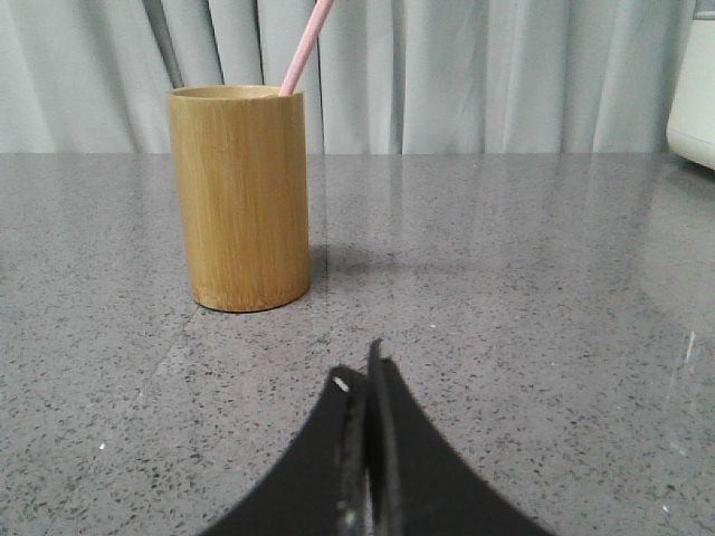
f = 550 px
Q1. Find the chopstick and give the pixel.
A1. (306, 46)

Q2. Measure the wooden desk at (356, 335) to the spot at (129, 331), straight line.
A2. I don't see a wooden desk.

